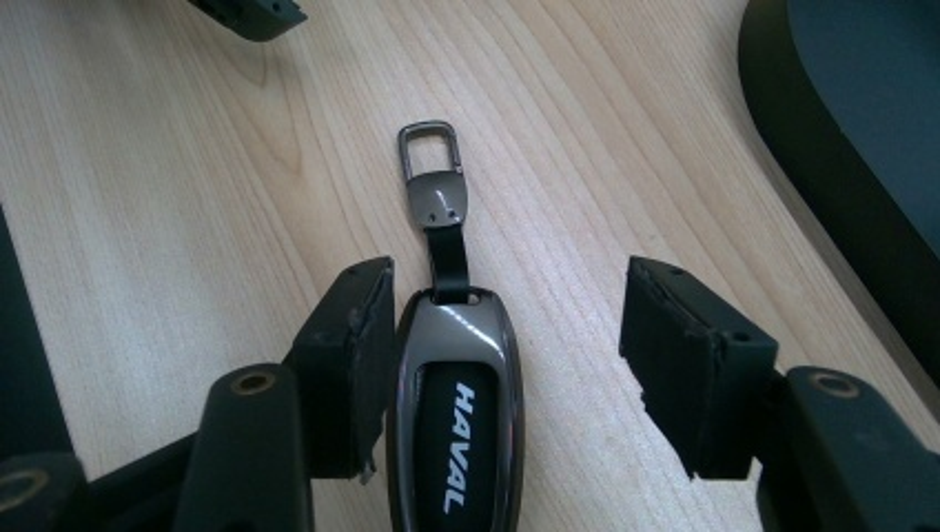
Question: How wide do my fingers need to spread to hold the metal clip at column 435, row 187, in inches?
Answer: About 0.8 in

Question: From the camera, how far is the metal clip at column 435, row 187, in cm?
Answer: About 16.7 cm

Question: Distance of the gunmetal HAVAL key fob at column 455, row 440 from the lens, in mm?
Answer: About 147 mm

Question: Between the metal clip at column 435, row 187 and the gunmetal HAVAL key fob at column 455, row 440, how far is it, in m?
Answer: About 0.083 m

